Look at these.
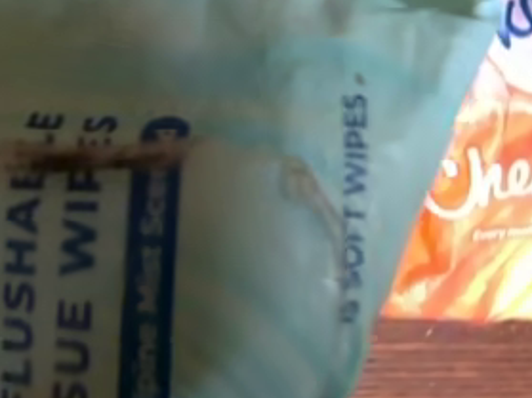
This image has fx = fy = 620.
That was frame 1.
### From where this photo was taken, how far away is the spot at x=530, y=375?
19.0 centimetres

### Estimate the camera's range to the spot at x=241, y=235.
6.5 centimetres

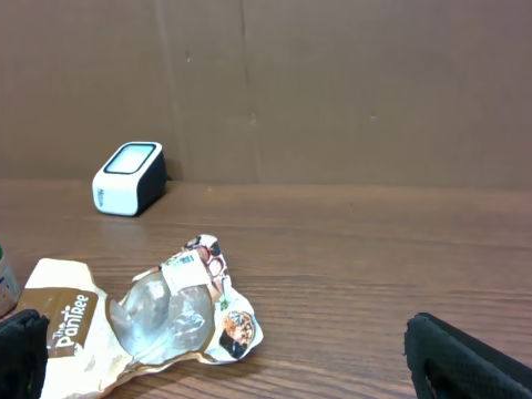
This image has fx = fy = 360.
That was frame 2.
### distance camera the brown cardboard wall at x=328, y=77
55.3 centimetres

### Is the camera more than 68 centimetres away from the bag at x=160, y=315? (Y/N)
N

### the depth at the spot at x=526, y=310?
34.7 centimetres

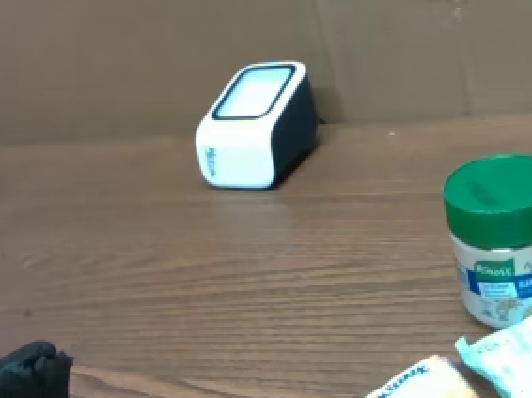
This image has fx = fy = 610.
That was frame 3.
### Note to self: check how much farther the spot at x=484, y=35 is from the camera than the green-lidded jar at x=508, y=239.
25.9 centimetres

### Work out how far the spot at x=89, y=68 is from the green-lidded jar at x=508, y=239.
68.8 centimetres

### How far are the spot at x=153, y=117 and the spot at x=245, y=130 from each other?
30.0 centimetres

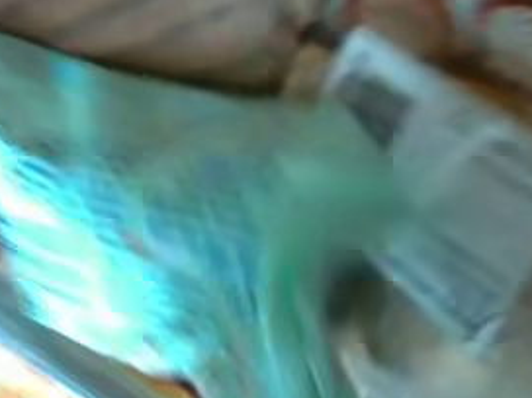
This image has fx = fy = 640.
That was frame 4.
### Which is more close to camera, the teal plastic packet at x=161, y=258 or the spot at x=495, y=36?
The spot at x=495, y=36

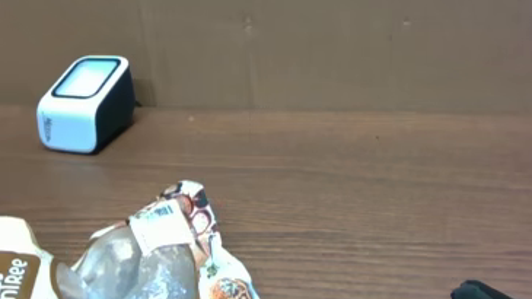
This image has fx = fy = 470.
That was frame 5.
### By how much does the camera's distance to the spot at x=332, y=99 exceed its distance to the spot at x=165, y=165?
9.9 centimetres

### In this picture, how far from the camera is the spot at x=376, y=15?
56.4 centimetres

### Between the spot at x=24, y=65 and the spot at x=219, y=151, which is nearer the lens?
The spot at x=219, y=151

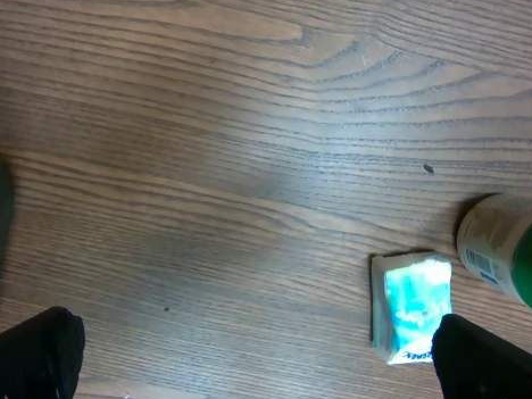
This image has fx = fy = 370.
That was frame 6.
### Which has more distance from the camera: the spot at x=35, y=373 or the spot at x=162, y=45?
The spot at x=162, y=45

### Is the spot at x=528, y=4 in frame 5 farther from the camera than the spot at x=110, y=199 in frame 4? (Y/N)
Y

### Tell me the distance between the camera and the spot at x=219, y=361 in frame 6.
28.4 centimetres

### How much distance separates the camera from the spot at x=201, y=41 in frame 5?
62.7 centimetres

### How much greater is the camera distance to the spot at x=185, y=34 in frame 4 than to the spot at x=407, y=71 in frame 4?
2.4 centimetres

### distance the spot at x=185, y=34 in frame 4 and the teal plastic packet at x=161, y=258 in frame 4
4.9 centimetres

